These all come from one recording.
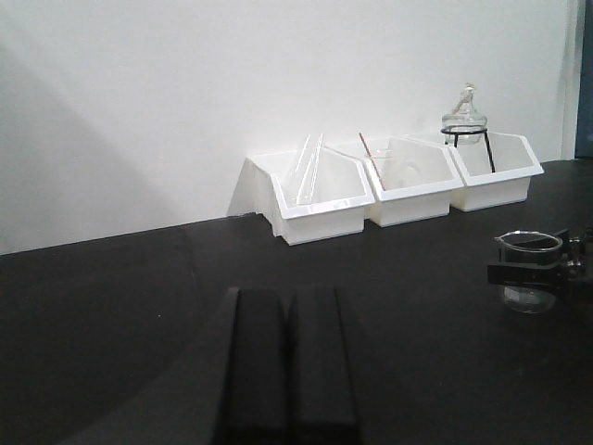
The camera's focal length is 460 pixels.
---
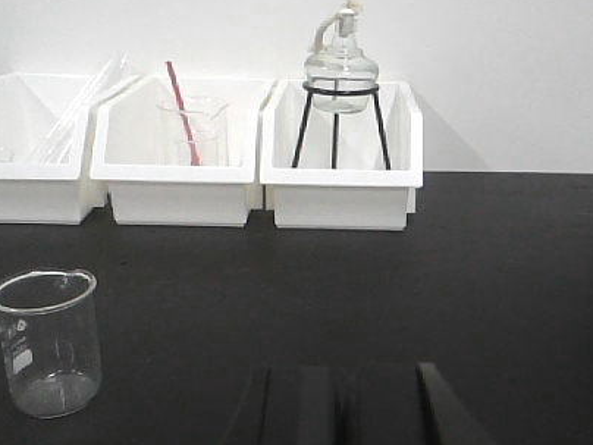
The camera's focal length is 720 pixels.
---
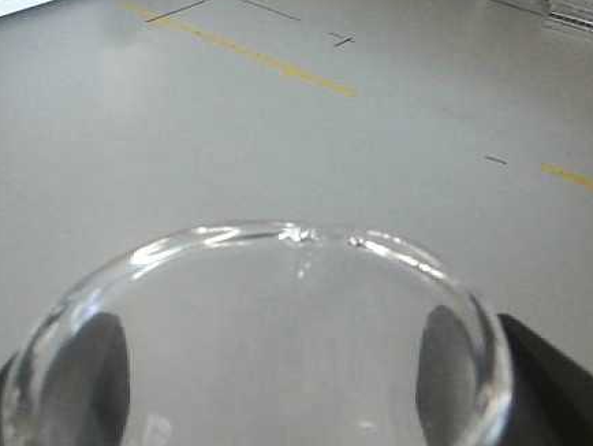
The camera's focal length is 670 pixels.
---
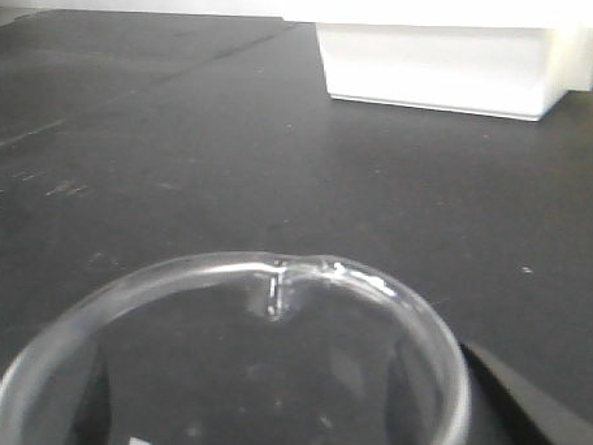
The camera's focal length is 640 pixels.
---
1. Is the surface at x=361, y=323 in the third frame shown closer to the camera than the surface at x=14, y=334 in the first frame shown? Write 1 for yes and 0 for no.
1
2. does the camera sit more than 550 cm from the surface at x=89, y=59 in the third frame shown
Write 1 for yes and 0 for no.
0
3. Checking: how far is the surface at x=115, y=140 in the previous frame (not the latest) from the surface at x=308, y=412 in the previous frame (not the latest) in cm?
186.5 cm
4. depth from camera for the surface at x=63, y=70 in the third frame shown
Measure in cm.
223.2 cm
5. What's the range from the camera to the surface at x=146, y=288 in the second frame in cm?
59.6 cm
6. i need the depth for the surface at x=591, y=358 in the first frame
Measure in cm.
39.7 cm
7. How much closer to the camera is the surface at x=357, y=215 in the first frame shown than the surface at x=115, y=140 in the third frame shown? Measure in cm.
121.8 cm
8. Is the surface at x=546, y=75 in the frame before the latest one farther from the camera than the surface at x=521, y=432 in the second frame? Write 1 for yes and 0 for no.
1
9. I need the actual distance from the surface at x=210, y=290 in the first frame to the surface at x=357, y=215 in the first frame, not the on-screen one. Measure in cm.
26.8 cm
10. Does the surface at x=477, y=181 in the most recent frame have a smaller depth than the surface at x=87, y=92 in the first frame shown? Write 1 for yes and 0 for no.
1
